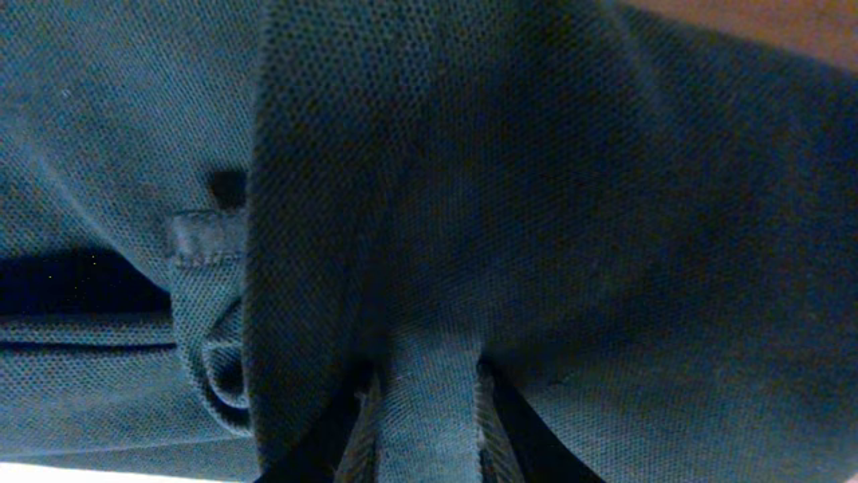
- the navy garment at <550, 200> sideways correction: 2.5 centimetres right
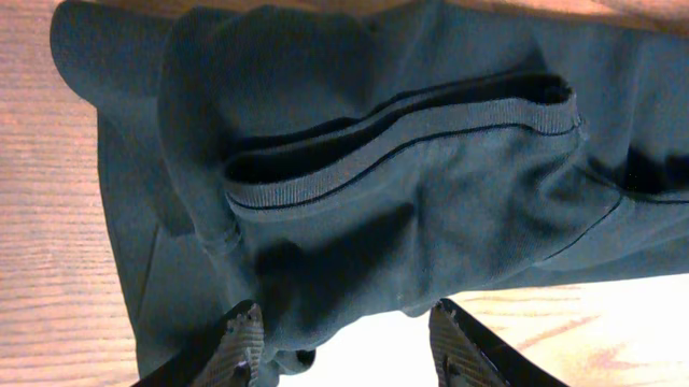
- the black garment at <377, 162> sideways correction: 1.3 centimetres right
